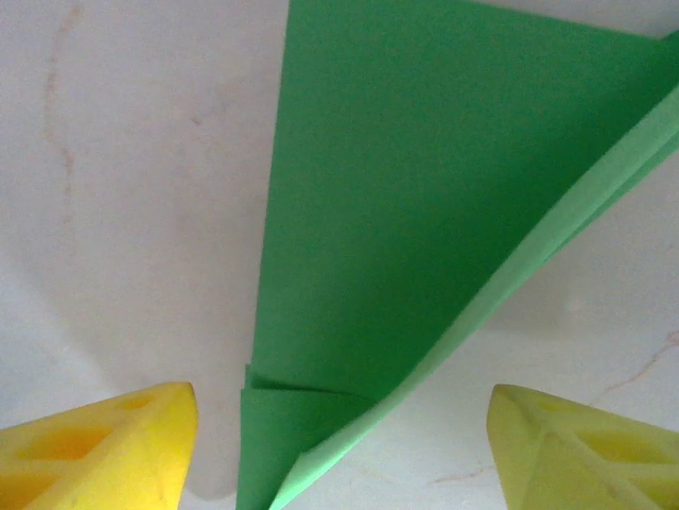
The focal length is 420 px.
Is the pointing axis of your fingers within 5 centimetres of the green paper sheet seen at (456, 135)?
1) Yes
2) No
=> 2
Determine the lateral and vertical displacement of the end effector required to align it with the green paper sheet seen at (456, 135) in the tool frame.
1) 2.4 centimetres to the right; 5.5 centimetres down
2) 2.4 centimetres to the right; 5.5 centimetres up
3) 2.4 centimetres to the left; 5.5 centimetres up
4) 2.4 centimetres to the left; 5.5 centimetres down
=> 2
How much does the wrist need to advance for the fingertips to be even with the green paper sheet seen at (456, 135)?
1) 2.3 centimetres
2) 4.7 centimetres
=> 1
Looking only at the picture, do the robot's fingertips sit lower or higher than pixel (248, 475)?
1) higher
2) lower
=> 1
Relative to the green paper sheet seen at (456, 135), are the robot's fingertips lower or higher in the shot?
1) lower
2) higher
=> 1
